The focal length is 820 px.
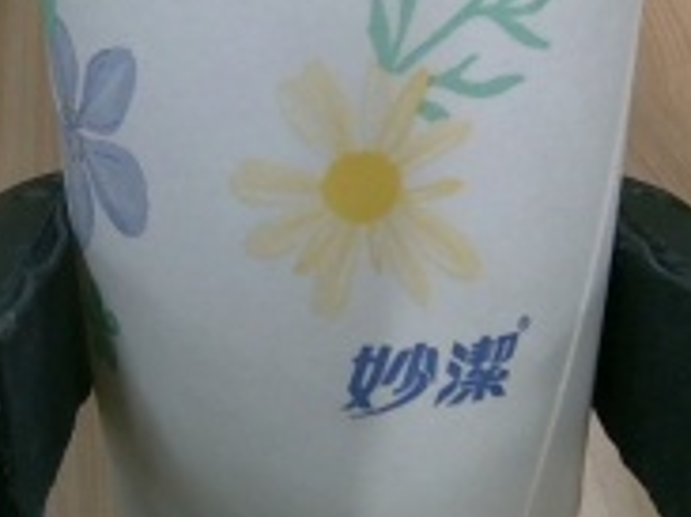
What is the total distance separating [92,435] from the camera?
0.207 m

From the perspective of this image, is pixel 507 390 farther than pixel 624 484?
No

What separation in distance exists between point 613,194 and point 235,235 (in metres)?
0.035

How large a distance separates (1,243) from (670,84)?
0.247 metres

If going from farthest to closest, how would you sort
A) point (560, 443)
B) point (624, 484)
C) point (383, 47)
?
1. point (624, 484)
2. point (560, 443)
3. point (383, 47)

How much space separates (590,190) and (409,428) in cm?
2.6

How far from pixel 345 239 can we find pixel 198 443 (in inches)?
0.99

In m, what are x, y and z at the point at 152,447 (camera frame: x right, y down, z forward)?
(-0.019, 0.018, 0.080)

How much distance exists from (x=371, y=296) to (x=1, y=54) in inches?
9.79

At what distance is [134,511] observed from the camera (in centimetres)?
8.6

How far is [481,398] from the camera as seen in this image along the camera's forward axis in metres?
0.076

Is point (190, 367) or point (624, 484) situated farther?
point (624, 484)

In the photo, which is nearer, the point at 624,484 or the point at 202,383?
the point at 202,383

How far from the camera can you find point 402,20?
0.199 feet

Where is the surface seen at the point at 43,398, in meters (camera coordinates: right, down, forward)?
(-0.028, 0.013, 0.073)

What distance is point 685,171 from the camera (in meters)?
0.255

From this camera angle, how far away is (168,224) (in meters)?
0.068

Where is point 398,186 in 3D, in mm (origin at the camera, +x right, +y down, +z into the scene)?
(4, -6, 66)

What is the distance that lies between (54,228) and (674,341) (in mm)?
59

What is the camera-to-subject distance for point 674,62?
10.98 inches

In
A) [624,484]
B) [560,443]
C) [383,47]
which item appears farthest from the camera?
[624,484]

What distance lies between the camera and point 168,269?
70 millimetres

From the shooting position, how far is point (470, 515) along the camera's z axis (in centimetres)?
8.0
